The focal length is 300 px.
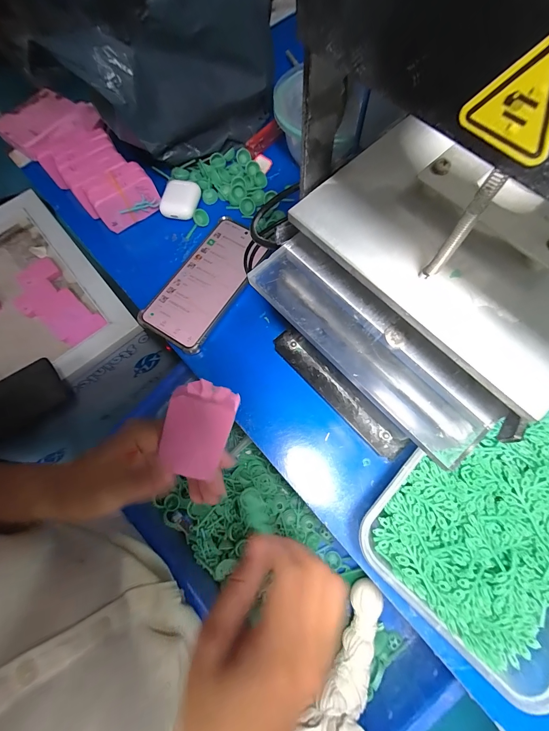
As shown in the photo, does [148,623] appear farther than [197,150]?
No

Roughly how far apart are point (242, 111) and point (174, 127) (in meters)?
0.100

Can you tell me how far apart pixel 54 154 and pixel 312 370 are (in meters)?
0.394

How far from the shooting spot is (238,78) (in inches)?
13.37

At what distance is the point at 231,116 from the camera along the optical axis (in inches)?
15.20

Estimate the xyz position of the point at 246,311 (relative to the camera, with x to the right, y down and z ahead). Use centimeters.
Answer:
(-3.1, -6.0, 33.3)

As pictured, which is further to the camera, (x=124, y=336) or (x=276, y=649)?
(x=124, y=336)

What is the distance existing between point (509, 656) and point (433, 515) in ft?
0.311

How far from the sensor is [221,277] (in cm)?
32.9

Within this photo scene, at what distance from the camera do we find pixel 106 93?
26.4 centimetres

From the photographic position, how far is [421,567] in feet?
0.702

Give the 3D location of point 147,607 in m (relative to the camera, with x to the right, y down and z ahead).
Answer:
(-0.120, 0.228, 0.285)

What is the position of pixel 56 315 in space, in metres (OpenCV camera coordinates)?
(-0.394, -0.090, 0.541)

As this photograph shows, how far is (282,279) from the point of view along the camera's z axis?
0.202m

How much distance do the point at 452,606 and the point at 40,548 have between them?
31.4cm

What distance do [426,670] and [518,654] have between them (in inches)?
5.58

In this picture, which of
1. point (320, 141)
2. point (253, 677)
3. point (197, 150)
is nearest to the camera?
point (320, 141)

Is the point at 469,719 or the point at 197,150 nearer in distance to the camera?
the point at 197,150

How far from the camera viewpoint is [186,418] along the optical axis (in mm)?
202

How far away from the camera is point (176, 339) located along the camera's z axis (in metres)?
0.312

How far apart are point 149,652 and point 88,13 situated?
0.629 metres

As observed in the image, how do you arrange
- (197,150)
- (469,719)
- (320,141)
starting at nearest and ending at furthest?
(320,141) → (197,150) → (469,719)

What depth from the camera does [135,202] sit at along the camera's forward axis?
350mm
